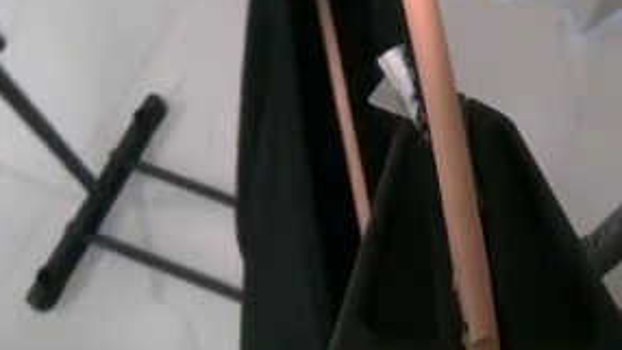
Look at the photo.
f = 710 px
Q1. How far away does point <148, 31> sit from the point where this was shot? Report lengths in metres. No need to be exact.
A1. 1.4 m, roughly.

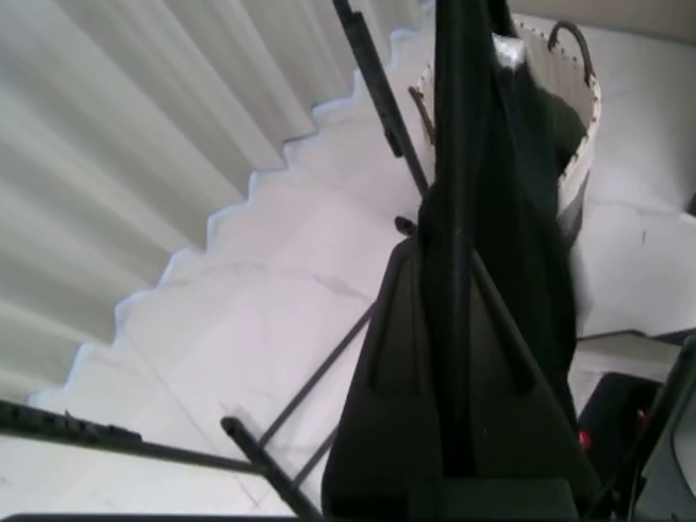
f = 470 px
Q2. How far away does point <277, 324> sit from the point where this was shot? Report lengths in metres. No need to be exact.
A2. 1.4 m, roughly.

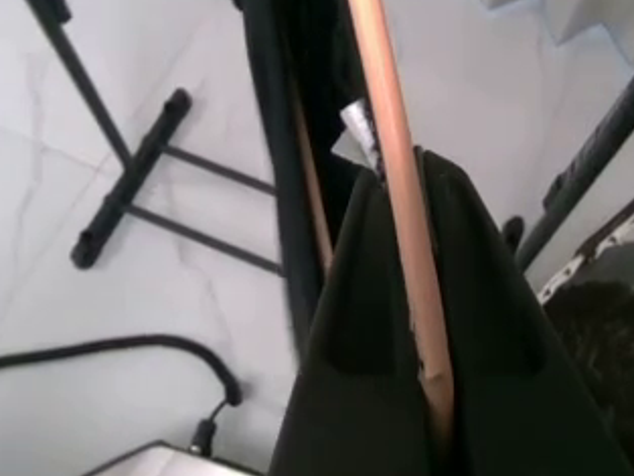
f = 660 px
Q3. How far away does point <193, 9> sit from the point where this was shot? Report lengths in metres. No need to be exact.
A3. 1.5 m, roughly.

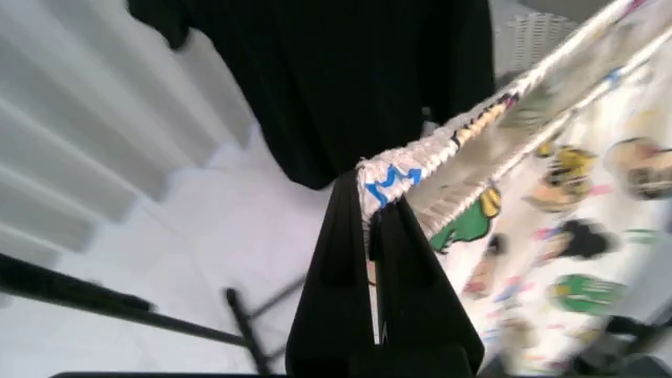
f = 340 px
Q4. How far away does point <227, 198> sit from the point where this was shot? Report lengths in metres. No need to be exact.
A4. 1.3 m, roughly.

